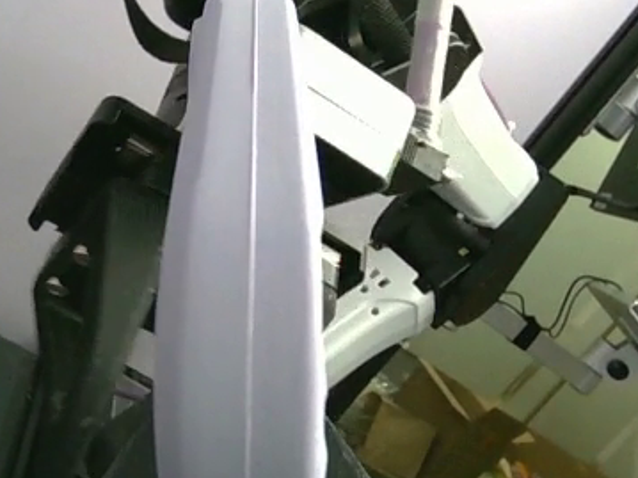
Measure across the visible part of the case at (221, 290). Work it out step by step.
Real size ≈ 1.5 cm
Endpoints: (159, 290), (320, 290)
Size in pixels = 320 - 159 = 161 px
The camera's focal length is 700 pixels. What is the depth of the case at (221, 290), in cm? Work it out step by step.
Depth = focal length × real size / size in pixels = 700 × 1.5 / 161 = 6.5 cm
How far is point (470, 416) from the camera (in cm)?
303.1
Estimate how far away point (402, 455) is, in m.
3.08
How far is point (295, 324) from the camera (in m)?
0.06
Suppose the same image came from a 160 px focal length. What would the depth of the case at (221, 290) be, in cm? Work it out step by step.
Depth = focal length × real size / size in pixels = 160 × 1.5 / 161 = 1.5 cm
